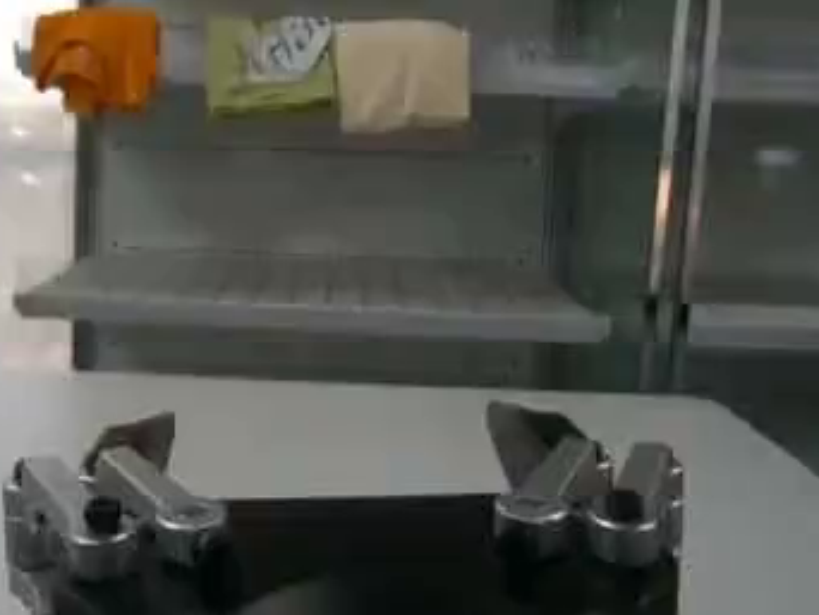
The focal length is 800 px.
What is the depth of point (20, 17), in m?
1.738
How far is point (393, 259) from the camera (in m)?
1.533
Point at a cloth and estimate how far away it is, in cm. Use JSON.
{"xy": [401, 58], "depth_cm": 114.4}
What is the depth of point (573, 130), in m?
1.448
